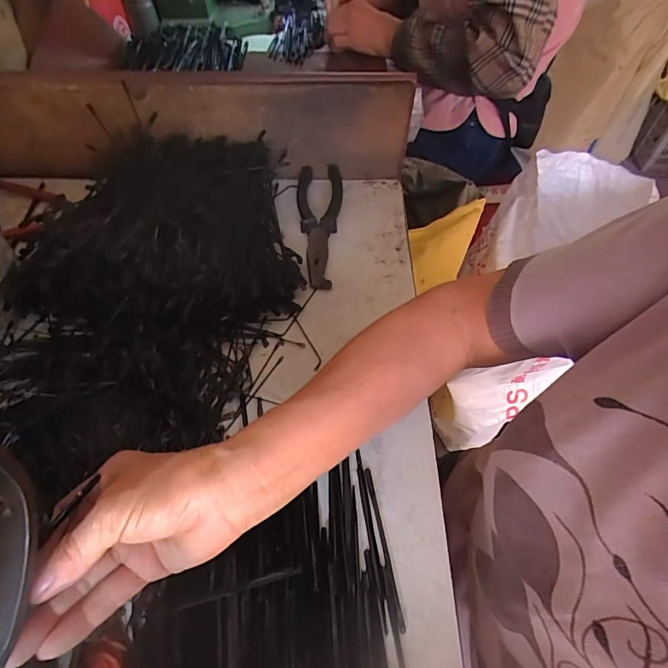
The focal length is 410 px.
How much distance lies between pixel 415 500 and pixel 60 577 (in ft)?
0.710

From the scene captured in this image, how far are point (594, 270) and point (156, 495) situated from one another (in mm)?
257

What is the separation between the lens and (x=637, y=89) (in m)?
1.602

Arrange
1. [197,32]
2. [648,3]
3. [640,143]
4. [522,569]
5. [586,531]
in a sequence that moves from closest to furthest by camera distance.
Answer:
1. [586,531]
2. [522,569]
3. [197,32]
4. [648,3]
5. [640,143]

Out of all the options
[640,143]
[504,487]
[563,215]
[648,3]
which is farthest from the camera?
[640,143]

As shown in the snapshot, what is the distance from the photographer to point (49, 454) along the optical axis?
29.4 cm

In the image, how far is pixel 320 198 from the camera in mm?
474

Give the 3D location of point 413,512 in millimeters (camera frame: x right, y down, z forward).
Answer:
(57, 127, 290)

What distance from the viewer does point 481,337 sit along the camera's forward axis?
0.925ft

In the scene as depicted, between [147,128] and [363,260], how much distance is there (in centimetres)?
28.8

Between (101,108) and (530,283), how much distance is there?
0.467m

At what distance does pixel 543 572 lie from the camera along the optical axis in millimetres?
204

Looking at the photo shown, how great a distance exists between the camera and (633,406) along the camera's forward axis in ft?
0.594

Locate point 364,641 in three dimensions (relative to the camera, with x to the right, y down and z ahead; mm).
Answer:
(18, 183, 242)

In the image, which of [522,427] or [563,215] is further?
[563,215]

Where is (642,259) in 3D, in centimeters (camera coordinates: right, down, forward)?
(15.3, -3.7, 20.1)

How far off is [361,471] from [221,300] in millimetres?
192

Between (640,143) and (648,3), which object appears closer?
(648,3)

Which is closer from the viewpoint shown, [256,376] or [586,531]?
[586,531]

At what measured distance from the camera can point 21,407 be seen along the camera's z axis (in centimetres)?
30.2

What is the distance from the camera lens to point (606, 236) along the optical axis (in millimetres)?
225

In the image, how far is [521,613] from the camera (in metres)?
0.212

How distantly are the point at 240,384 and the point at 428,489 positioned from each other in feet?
0.559
